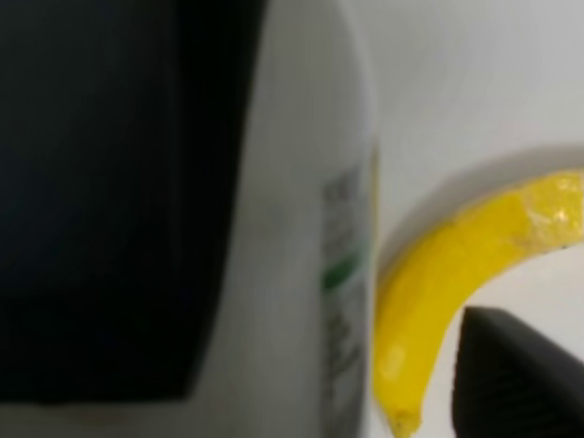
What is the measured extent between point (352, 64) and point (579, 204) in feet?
0.329

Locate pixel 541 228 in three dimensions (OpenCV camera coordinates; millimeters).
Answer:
(93, 4, 306)

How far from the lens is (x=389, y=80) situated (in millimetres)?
320

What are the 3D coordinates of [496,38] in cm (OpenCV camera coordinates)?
(8.1, -7.2, 32.2)

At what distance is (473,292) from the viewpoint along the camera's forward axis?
331 millimetres

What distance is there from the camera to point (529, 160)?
0.332 m

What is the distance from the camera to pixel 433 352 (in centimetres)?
30.8

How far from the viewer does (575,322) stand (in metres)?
0.345

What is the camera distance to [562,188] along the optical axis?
0.308m

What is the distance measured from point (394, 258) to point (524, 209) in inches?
2.05

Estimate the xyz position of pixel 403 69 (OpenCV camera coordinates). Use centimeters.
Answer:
(4.4, -5.9, 32.0)

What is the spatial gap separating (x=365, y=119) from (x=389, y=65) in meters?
0.026

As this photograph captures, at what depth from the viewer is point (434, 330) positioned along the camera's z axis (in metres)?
0.305

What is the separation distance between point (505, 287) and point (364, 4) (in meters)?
0.131

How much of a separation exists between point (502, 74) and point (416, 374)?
124 millimetres

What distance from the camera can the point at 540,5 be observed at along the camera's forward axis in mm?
323

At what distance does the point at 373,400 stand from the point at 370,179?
0.287ft

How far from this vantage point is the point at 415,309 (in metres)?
0.301
